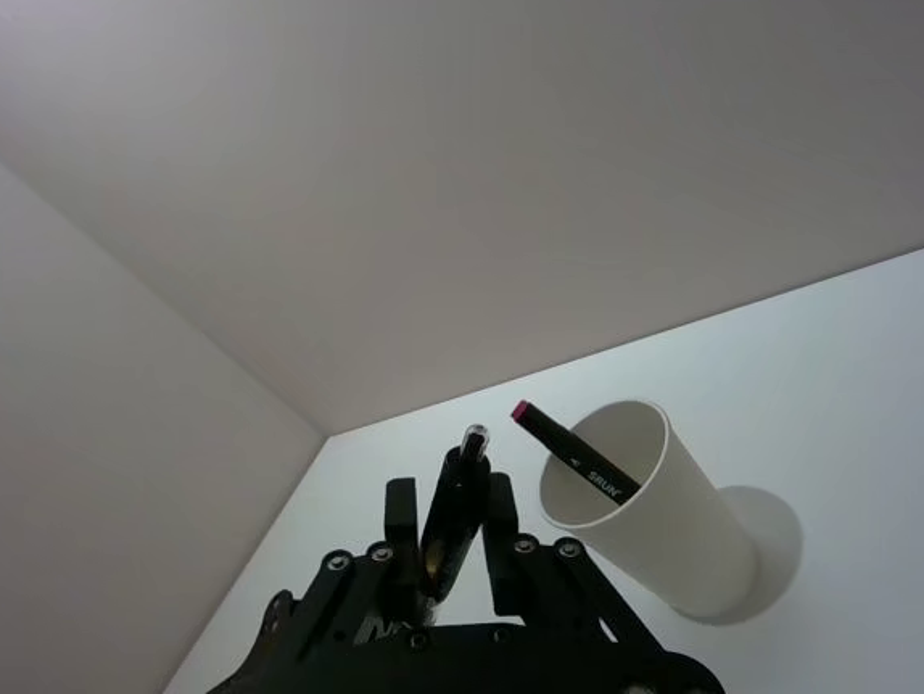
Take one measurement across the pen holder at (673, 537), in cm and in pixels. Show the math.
Actual span ≈ 6.9 cm
Edges: (620, 567), (693, 461)
Apparent span = √((693 - 620)² + (567 - 461)²) = 129 px
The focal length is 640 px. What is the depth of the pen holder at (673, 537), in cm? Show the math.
Depth = focal length · actual span / apparent span = 640 · 6.9 / 129 = 34.2 cm
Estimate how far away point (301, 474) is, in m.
1.009
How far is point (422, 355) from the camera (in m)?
0.784
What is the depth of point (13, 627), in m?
0.738
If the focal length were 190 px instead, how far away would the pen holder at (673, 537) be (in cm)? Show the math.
Depth = focal length · actual span / apparent span = 190 · 6.9 / 129 = 10.2 cm
